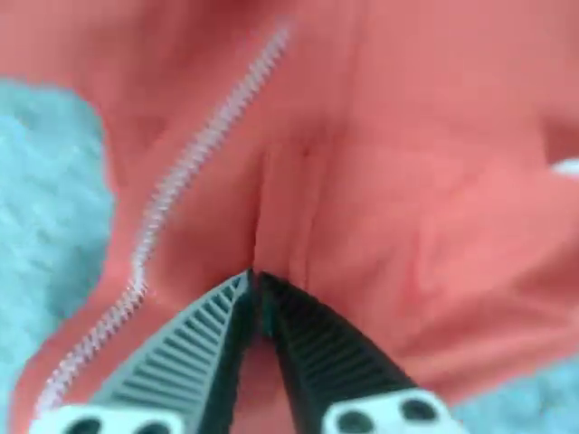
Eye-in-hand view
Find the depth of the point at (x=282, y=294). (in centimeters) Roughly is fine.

12

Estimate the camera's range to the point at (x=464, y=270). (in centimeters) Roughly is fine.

14

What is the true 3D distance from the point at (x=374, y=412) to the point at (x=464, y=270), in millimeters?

84

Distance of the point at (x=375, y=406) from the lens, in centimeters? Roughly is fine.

8

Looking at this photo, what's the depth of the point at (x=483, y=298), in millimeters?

143

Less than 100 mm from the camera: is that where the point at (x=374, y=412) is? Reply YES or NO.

YES

